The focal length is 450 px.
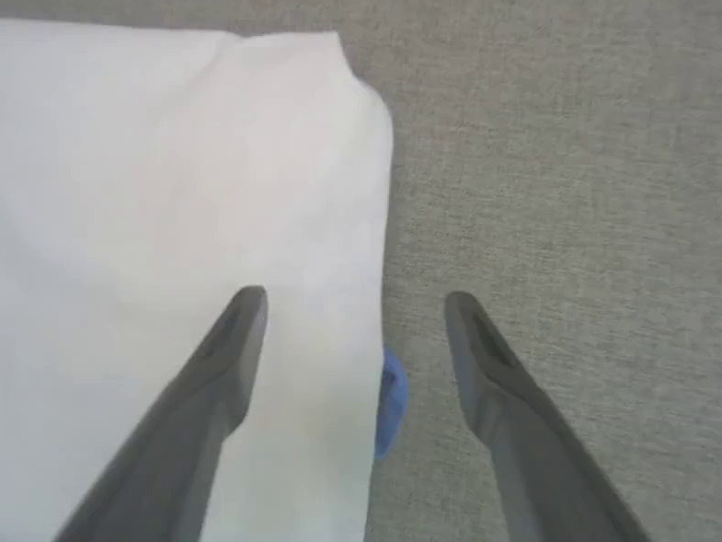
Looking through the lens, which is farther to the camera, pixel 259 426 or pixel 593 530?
pixel 259 426

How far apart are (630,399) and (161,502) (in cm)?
13.2

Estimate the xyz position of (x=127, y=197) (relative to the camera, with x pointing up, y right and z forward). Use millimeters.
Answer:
(24, -77, 146)

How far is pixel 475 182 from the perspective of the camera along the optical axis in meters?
0.147

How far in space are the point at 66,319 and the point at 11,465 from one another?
53 millimetres

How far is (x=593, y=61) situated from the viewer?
5.72 inches

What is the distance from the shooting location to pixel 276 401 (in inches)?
5.53

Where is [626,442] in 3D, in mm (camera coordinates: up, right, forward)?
(-50, 78, 138)

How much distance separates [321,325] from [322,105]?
0.068m

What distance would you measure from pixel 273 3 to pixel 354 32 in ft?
0.111

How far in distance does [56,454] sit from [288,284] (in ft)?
0.317

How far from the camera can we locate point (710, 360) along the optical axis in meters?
0.135

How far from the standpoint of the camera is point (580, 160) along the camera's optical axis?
0.143 metres

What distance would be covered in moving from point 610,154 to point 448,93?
0.175ft

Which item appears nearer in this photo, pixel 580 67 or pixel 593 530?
pixel 593 530

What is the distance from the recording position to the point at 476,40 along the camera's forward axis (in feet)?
0.495

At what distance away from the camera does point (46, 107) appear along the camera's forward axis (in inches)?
6.01

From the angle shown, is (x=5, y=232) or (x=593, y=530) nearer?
(x=593, y=530)

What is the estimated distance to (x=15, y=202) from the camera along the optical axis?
0.148m

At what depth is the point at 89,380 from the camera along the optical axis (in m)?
0.146

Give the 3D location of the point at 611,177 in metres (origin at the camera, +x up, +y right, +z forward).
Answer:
(0.029, 0.076, 0.141)
